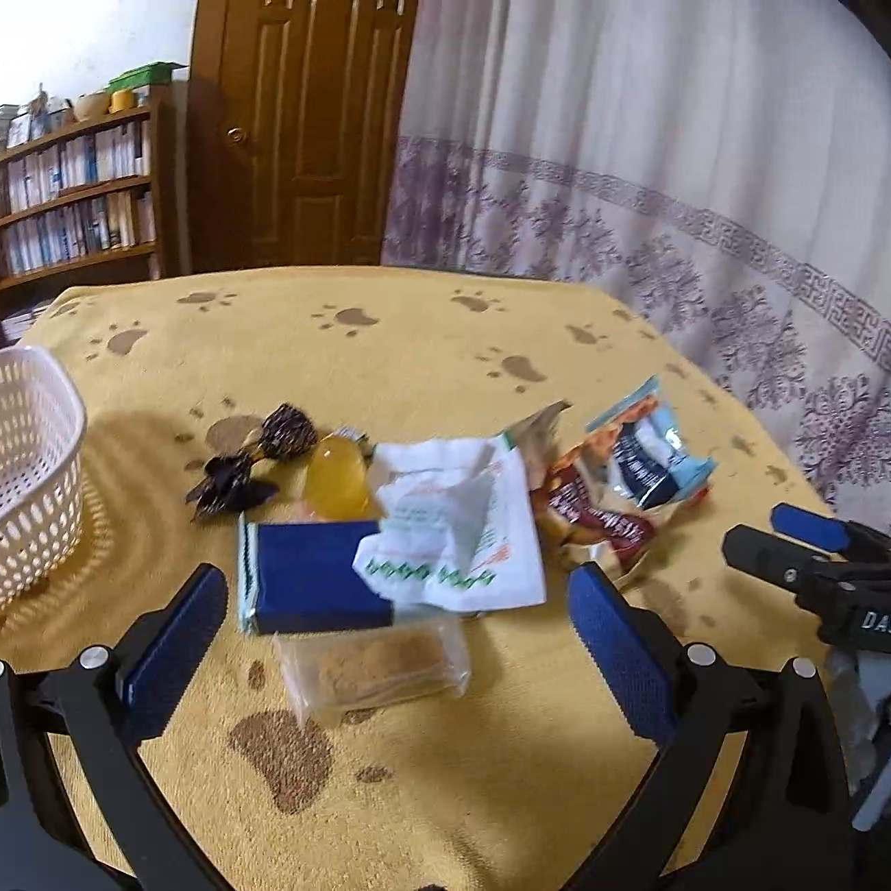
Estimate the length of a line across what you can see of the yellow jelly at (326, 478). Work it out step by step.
Real size ≈ 3.0 cm
Edge pixels: (306, 478), (365, 478)
Size in the image = 365 − 306 = 59 px
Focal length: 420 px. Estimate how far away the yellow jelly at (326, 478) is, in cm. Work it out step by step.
Depth = focal length × real size ÷ size in the image = 420 × 3.0 ÷ 59 = 21.4 cm
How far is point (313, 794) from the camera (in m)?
0.119
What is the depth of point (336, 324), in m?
0.386
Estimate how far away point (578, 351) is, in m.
0.408
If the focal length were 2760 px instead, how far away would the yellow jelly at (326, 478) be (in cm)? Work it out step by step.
Depth = focal length × real size ÷ size in the image = 2760 × 3.0 ÷ 59 = 140.3 cm
